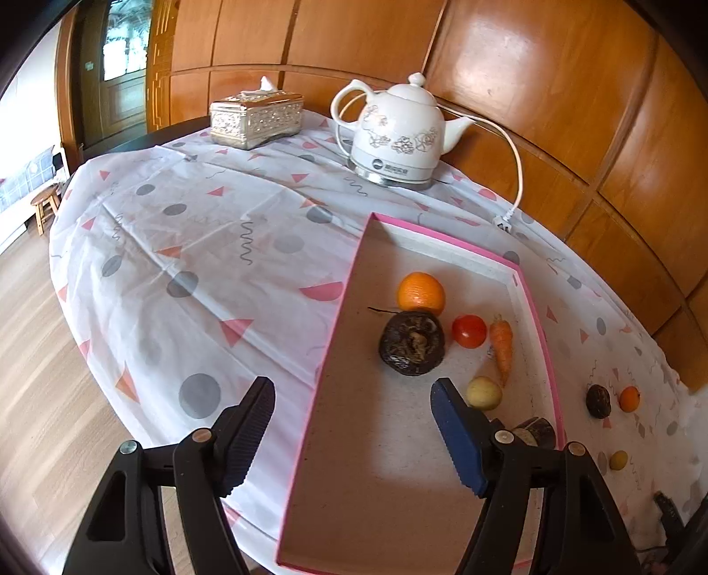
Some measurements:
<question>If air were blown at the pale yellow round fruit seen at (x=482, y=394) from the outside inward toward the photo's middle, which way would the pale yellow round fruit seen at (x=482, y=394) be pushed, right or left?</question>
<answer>left</answer>
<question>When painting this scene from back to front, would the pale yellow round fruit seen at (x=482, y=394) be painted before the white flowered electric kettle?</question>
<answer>no</answer>
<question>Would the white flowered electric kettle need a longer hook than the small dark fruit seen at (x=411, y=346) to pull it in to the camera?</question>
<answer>yes</answer>
